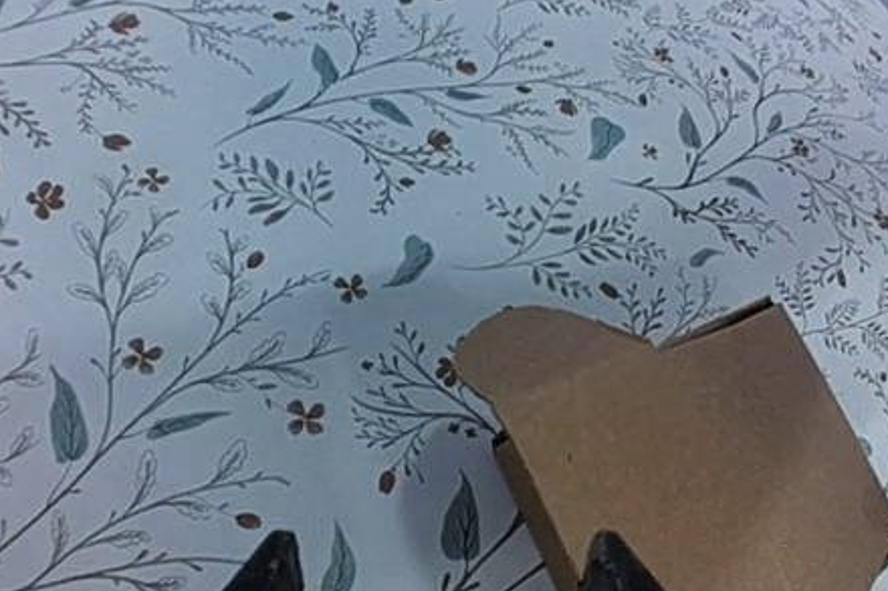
### Picture-wise, does getting the box at 711,446 to the flowered table cover at 198,113 require moving it down or up?
Up.

### If the flowered table cover at 198,113 were pushed to the box at 711,446, would it move closer to the viewer or farther from the viewer?
Closer.

### Does the gripper move toward the box at 711,446 when it travels right?
Yes.

### In the frame, is the flowered table cover at 198,113 to the right or to the left of the box at 711,446?
Left.

